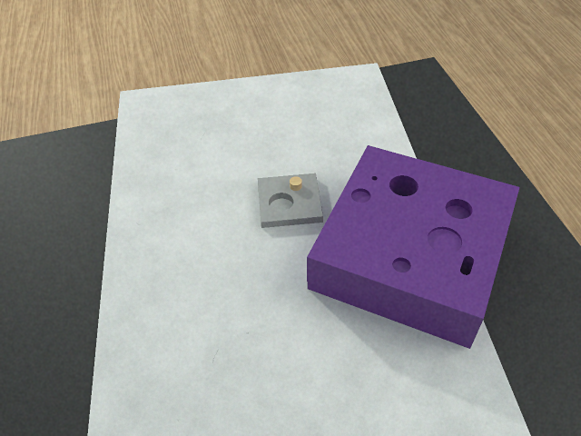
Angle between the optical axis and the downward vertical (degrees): 40
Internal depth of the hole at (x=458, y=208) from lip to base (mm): 12
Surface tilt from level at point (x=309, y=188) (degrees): 0
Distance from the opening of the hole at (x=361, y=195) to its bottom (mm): 5
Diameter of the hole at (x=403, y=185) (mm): 33
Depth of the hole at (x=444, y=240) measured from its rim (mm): 4
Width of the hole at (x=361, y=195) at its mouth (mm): 22
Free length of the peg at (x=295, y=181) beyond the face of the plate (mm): 10
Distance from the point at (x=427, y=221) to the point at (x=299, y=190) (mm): 176
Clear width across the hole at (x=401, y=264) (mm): 19
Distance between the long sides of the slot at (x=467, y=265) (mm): 11
